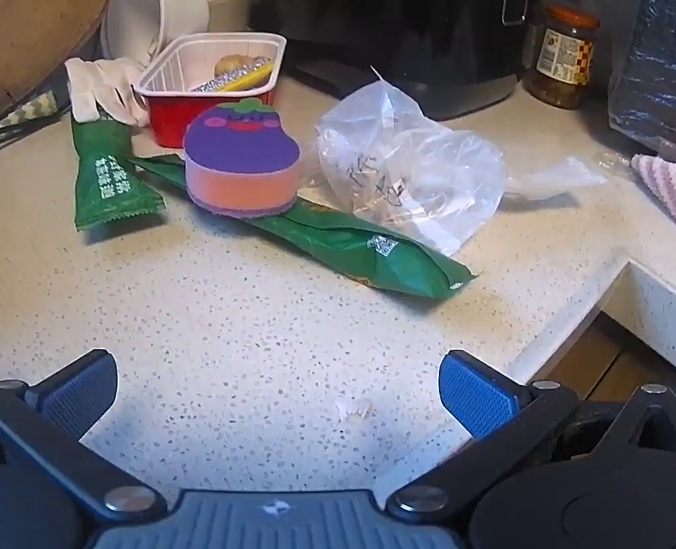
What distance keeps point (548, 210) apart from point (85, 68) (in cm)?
43.3

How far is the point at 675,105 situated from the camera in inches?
14.30

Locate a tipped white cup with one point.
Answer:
[152,6]

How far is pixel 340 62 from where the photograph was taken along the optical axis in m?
0.45

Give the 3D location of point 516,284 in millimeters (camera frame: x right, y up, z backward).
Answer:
(113, -7, -300)

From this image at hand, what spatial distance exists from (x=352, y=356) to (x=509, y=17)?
36.2cm

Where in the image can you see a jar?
[564,52]

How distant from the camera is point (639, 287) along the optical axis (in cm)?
32.2

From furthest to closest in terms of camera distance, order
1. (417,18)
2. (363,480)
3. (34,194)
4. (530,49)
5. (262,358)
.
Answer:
(530,49) > (417,18) > (34,194) > (262,358) > (363,480)

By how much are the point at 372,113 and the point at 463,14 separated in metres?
0.17

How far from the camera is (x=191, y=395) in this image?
22.5 cm

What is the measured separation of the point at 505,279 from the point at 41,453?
28.5 cm

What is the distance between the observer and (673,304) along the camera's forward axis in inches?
11.98

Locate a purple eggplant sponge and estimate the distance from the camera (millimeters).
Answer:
(242, 158), 278 millimeters

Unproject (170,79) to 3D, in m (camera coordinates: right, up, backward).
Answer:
(-0.159, 0.188, -0.435)

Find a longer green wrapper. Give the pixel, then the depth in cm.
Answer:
[364,245], 27.4 cm

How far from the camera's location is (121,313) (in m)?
0.26

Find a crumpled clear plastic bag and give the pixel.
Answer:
(411, 172)

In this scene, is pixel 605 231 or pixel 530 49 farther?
pixel 530 49

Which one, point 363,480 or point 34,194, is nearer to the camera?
point 363,480

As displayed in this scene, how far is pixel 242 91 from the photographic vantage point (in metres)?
0.37

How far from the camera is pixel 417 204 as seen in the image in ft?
1.02
